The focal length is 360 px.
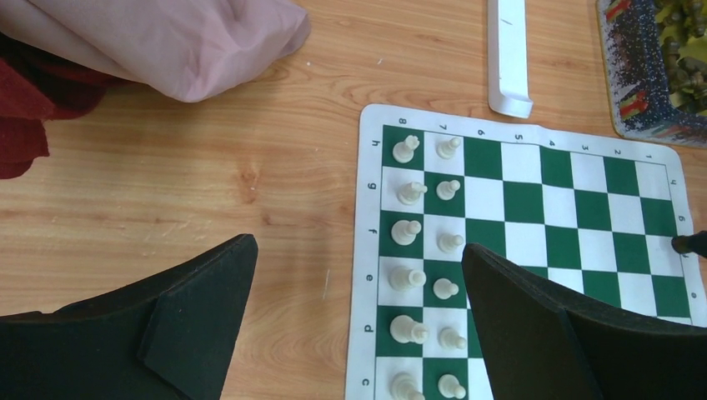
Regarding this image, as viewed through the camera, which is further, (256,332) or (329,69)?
(329,69)

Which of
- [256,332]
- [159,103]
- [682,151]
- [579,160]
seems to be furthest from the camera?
[682,151]

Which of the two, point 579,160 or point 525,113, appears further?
point 579,160

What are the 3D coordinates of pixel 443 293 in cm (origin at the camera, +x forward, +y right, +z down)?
(27.9, 6.5, 7.0)

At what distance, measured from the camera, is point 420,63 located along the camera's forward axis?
33.0 centimetres

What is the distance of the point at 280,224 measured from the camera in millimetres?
273

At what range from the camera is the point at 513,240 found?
307 millimetres

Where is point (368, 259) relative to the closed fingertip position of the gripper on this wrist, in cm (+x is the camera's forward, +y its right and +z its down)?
(13.0, 0.7, 2.5)

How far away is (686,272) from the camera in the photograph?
33.5 centimetres

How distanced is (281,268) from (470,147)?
0.629 ft

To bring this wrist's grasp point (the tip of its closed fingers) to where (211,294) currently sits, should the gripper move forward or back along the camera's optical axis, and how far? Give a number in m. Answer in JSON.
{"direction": "back", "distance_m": 0.042}

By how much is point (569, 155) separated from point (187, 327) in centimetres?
35.4

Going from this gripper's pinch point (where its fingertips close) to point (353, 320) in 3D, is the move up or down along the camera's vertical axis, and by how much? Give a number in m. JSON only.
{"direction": "down", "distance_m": 0.068}

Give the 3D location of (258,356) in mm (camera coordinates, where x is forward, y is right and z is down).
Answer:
(250, -71, 107)

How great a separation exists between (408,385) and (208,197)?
0.202 meters

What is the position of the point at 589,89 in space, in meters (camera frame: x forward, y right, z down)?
(0.365, 0.236, -0.117)

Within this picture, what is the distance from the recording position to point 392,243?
286 mm

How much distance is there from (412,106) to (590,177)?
0.184 metres

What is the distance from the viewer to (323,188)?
0.286 m

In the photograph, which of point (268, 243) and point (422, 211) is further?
point (422, 211)

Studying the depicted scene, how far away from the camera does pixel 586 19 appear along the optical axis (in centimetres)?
38.5

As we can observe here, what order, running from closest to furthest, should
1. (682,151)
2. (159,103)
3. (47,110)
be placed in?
(47,110), (159,103), (682,151)

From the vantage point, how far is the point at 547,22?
37.2 cm

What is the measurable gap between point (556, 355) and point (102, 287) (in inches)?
10.75

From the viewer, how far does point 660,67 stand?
0.313m

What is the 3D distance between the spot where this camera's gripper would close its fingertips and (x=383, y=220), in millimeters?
141

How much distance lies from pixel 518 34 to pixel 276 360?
0.350 m
